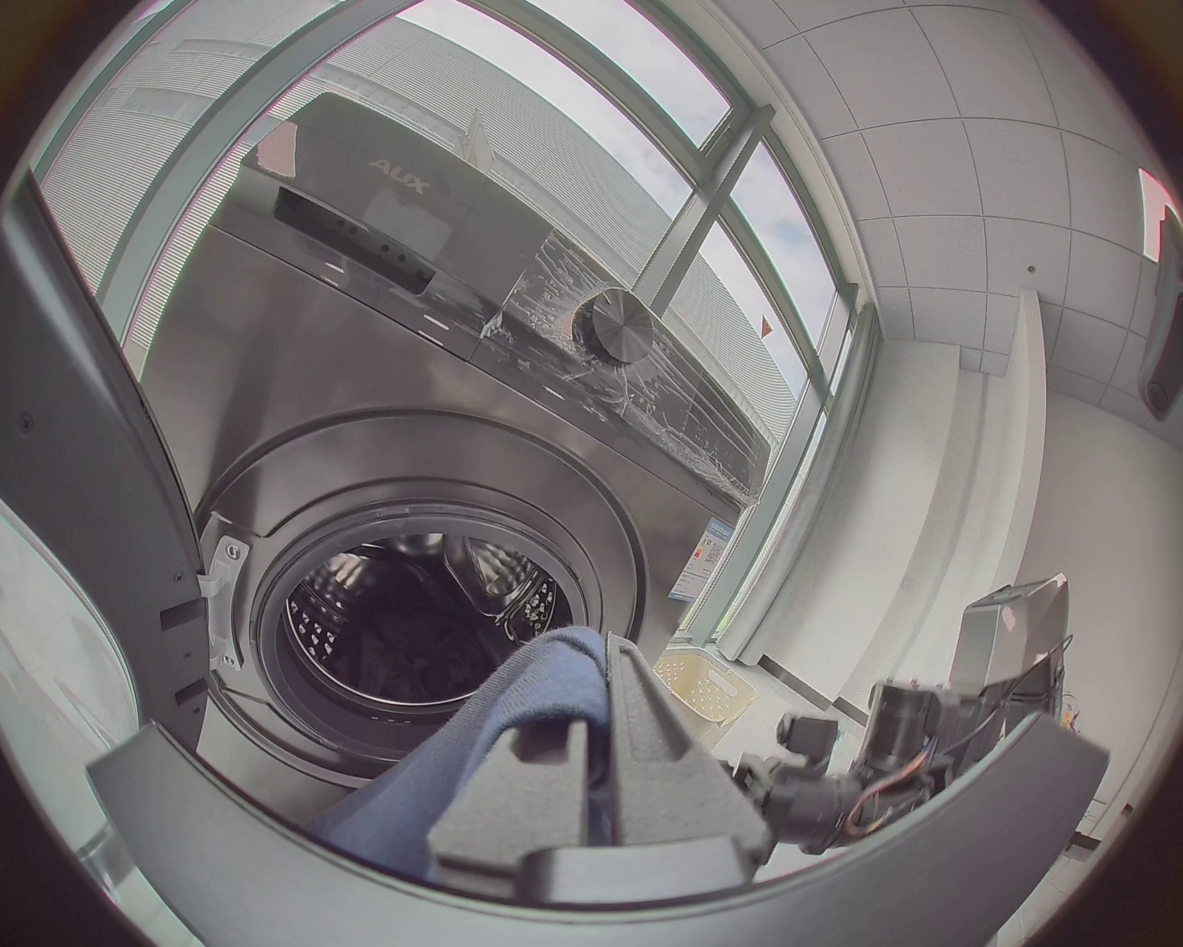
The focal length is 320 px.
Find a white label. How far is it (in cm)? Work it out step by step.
Position in the image: (708, 550)
Opposite edges: (681, 600), (725, 523)
Span in pixels = sqrt((725 - 681)^2 + (600 - 523)^2) = 89 px
Real span: about 11.2 cm
Distance from the camera = focal length * real span / span in pixels = 320 * 11.2 / 89 = 40.3 cm
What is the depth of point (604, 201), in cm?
94.8
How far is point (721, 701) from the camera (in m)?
0.81
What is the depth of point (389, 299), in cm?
15.9
